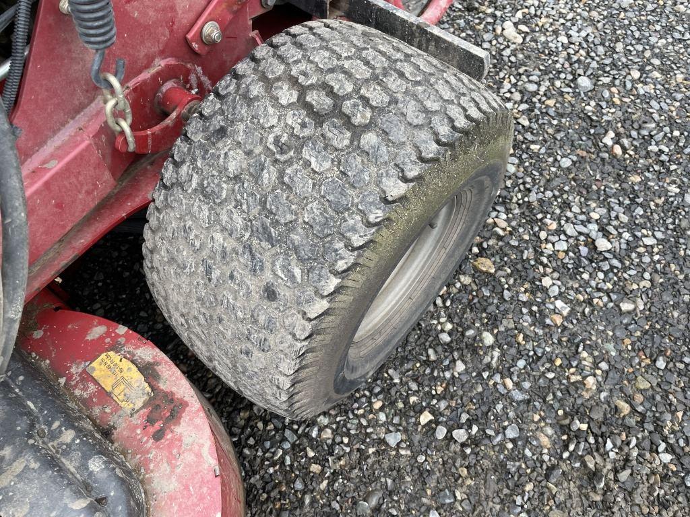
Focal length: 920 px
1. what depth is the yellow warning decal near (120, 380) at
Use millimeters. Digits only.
1114
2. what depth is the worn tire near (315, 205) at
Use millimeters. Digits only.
1000
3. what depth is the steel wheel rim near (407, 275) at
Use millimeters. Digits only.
1405
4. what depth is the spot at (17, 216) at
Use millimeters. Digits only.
872
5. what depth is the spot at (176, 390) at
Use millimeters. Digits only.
1120
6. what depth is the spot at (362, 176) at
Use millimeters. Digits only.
1001
